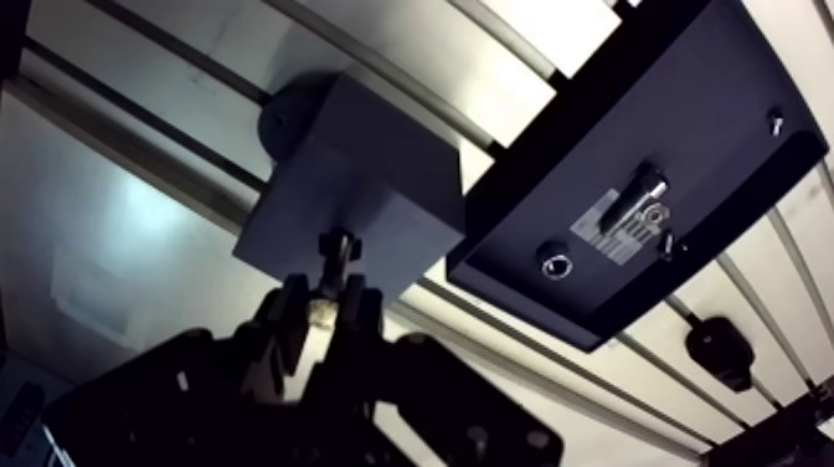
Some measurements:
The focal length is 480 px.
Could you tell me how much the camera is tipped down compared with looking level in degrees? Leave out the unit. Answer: 51
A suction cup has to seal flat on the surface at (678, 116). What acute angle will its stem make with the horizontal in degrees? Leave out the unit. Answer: 89
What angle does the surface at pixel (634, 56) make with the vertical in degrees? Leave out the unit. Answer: 11
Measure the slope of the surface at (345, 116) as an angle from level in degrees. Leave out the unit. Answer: 90
